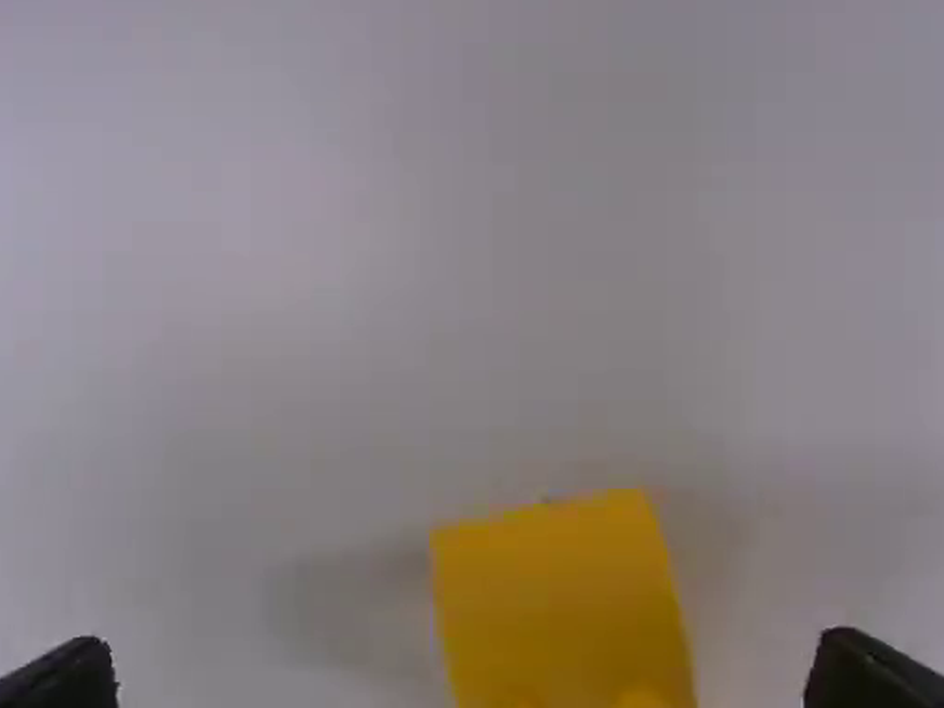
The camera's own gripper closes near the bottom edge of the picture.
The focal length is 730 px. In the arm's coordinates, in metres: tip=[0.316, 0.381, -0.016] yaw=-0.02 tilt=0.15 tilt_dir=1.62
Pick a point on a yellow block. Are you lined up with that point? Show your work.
Yellow block: at (556, 603)
Going straight down, the gripper lands at: (466, 675)
Offset right in the picture ≈ 0.012 m
Offset up in the picture ≈ 0.012 m
Picture right, in the arm's axes = (cos(yaw), sin(yaw)) = (cos(-0.02), sin(-0.02)) = (1.000, -0.020)
Picture up, in the arm's axes = (-sin(yaw), cos(yaw)) = (0.020, 1.000)
Move = offset right × picture right + offset up × picture up = 0.012 × (1.000, -0.020) + 0.012 × (0.020, 1.000) = (0.012, 0.012) m
Goal = tip + move = (0.316, 0.381) + (0.012, 0.012) = (0.328, 0.393) m
Distance to move = √(0.012² + 0.012²) = 0.017 m
Lined up (within 0.02 m)? 0.017 < 0.02, so yes
